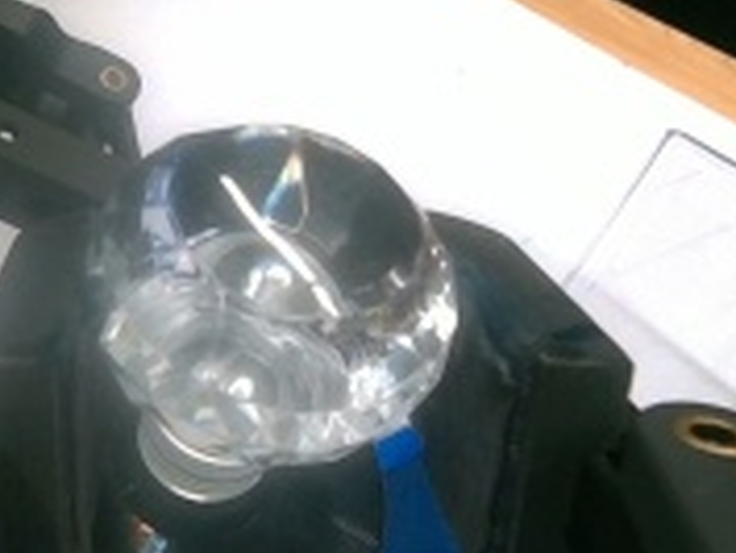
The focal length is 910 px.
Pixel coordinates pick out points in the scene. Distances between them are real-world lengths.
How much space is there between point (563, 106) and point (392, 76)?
78mm

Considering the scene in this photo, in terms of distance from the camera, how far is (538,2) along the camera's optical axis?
0.568m

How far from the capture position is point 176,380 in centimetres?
7.6

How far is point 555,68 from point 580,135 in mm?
62

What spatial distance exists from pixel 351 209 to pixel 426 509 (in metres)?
0.166

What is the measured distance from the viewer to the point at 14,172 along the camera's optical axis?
5.47 inches

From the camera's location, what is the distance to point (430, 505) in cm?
23.9

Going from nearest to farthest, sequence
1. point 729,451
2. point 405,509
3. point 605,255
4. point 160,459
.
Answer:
point 729,451 → point 160,459 → point 405,509 → point 605,255

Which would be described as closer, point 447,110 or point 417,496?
point 417,496

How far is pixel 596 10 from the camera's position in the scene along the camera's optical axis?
1.871 feet

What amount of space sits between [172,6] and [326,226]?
413mm

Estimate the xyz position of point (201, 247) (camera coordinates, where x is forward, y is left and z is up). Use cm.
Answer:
(8.0, 1.5, 0.3)

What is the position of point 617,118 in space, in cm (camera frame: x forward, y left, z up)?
(43.9, -11.0, 7.2)

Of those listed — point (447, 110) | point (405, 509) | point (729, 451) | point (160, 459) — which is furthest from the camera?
point (447, 110)

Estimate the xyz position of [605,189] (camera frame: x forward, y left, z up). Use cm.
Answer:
(39.3, -9.3, 3.6)

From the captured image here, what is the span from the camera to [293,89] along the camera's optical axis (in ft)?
1.365

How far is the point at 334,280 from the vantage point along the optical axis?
8.0 centimetres

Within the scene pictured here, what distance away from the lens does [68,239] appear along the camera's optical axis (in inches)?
3.64

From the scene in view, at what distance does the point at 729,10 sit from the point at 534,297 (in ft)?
5.224

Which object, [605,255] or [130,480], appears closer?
[130,480]

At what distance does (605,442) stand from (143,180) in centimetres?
4.7

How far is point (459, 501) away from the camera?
0.092 meters
